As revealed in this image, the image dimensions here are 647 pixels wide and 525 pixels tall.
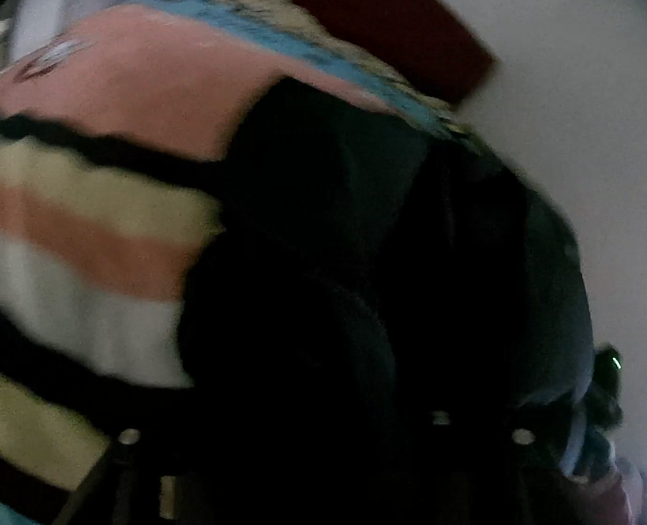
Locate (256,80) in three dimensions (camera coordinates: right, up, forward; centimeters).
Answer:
(-10.8, 29.9, 39.4)

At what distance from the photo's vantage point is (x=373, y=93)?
2.605 feet

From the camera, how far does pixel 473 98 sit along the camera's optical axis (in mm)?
1327

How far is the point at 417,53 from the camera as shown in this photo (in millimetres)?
1109

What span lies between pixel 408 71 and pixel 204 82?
130.8 cm

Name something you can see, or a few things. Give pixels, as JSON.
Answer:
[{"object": "striped blanket", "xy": [72, 236]}]

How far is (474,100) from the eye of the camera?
1.319 metres

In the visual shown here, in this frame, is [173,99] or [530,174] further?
[530,174]

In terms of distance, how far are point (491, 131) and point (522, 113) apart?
21.0 centimetres

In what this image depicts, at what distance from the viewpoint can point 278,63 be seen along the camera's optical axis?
19.95 inches

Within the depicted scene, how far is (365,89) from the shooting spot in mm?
766

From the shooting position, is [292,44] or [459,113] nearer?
[292,44]

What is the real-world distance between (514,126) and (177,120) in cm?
147.3

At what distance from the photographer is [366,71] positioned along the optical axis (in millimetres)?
883

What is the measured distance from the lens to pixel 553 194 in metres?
0.876

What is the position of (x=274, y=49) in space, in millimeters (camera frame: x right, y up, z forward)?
(-121, 534, 568)

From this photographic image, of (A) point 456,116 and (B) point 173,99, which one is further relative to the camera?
(A) point 456,116

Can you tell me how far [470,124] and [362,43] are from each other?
0.725 metres
